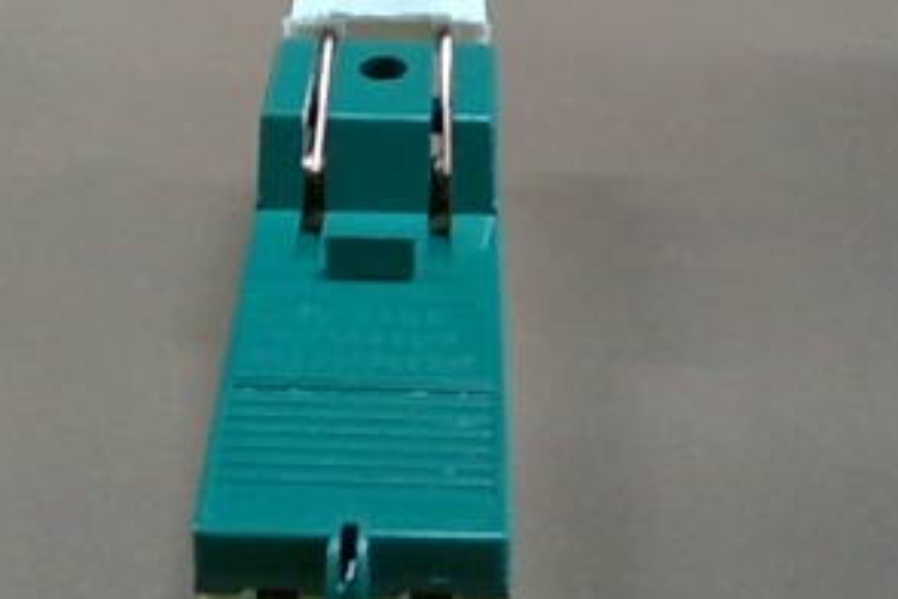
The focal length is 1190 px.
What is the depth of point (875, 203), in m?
0.266
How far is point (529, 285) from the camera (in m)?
0.242
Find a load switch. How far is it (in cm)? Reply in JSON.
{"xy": [358, 337], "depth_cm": 18.6}
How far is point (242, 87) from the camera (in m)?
0.298
